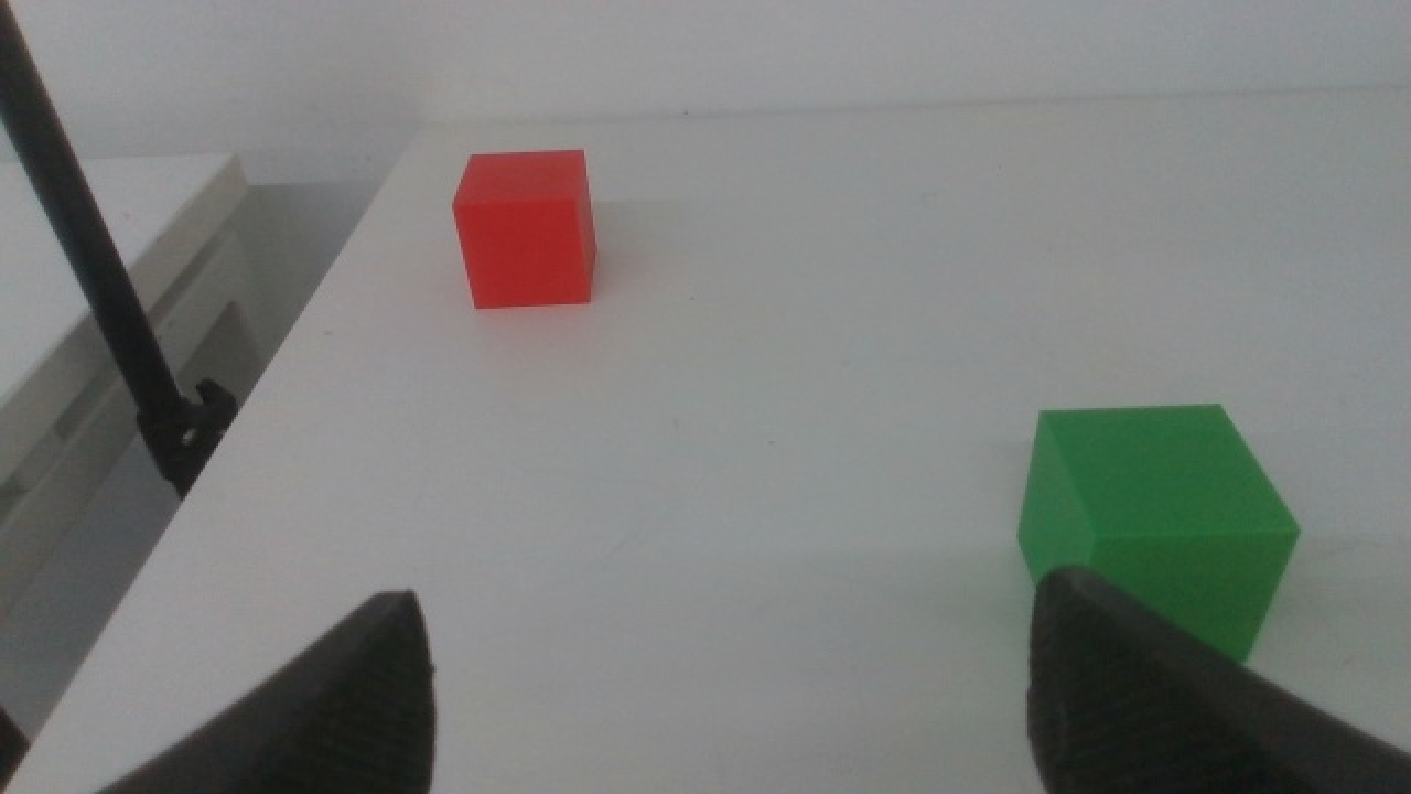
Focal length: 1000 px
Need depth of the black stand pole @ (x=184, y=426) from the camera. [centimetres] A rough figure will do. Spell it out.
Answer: Forty-four centimetres.
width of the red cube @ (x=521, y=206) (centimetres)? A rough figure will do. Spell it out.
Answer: Five centimetres.
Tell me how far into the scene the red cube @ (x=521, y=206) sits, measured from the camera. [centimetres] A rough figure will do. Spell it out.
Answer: Forty centimetres.
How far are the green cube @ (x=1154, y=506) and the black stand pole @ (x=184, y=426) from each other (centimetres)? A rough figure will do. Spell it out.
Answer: Forty centimetres.
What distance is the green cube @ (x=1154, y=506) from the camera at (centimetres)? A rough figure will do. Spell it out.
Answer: Twenty-five centimetres.
